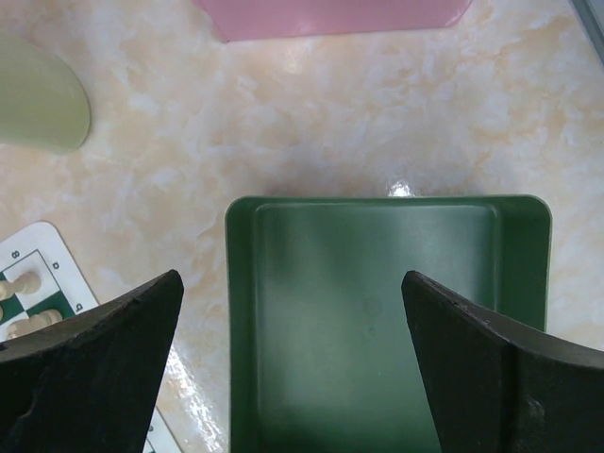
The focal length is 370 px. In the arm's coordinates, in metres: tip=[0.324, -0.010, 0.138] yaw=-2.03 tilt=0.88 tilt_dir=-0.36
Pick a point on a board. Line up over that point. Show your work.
Board: pixel (36, 249)
Spot straight below the gripper: (315, 256)
Gap right in the image ~ -0.222 m
Gap up in the image ~ 0.003 m
Image right, in the arm's axes = (cos(yaw), sin(yaw)) = (cos(-2.03), sin(-2.03)) = (-0.443, -0.896)
Image up, in the arm's axes = (-sin(yaw), cos(yaw)) = (0.896, -0.443)
Move = gap right * image right + gap up * image up = -0.222 * (-0.443, -0.896) + 0.003 * (0.896, -0.443) = (0.101, 0.198) m
Goal = tip + move = (0.324, -0.010) + (0.101, 0.198) = (0.425, 0.188) m
Distance to move = sqrt(0.101**2 + 0.198**2) = 0.222 m
Lined up already (within 0.02 m)? 0.222 >= 0.02, so no
